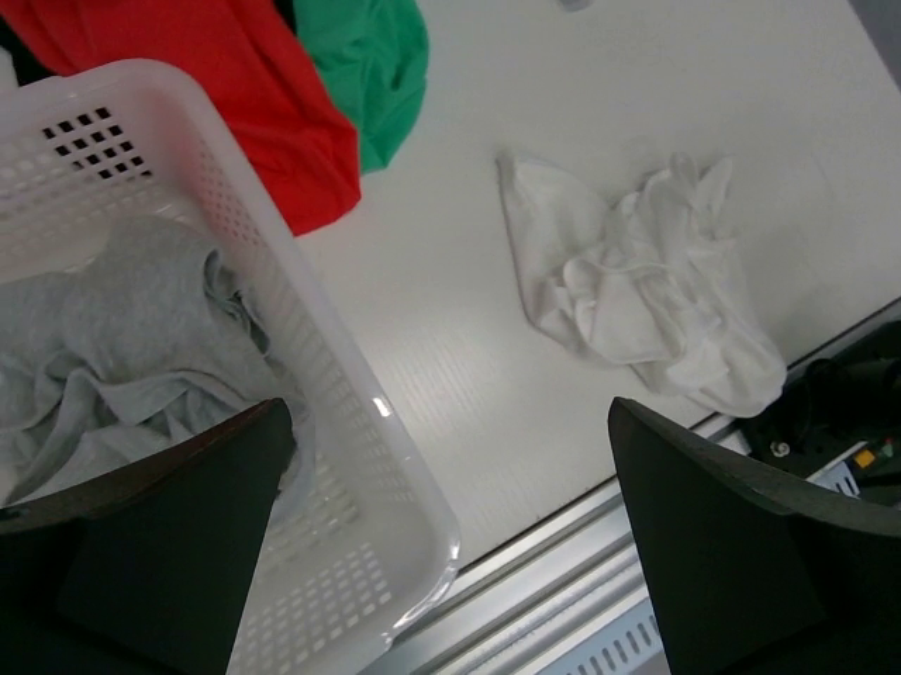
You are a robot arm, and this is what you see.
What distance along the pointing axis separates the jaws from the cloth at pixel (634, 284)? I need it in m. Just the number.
0.219
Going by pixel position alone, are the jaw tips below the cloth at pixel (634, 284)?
yes
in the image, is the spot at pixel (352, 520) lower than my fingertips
yes
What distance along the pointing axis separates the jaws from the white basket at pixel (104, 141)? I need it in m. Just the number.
0.220
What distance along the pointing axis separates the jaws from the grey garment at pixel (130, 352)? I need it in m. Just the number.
0.111
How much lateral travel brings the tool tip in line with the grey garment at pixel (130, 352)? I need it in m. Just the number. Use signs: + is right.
-0.181
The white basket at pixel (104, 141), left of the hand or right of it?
left
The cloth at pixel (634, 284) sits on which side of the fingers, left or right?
right
